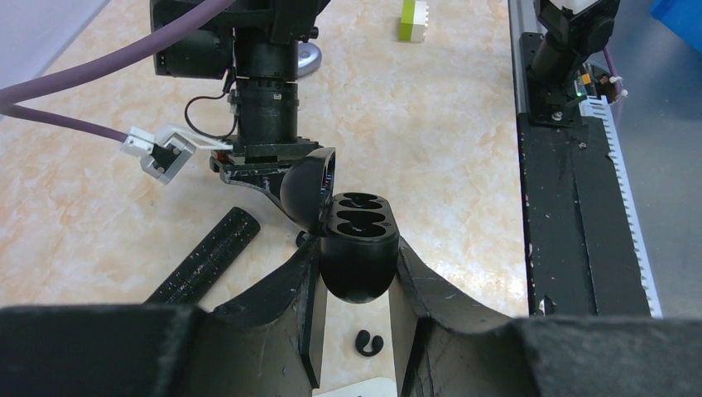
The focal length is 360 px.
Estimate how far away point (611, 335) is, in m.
0.032
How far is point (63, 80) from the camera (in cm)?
18.0
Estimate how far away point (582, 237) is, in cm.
40.5
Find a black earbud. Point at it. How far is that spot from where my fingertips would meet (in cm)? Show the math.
Where the fingertips would meet: pixel (356, 245), depth: about 14.9 cm
Black earbud: pixel (364, 335), depth: about 34.4 cm
Forward = object depth - fingertip depth = 34.4 - 14.9 = 19.5 cm
Right of the fingertips: about 0.8 cm
Down from the fingertips: about 11.3 cm
Straight-line distance = sqrt(forward^2 + right^2 + down^2) = sqrt(19.5^2 + 0.8^2 + 11.3^2) = 22.6 cm
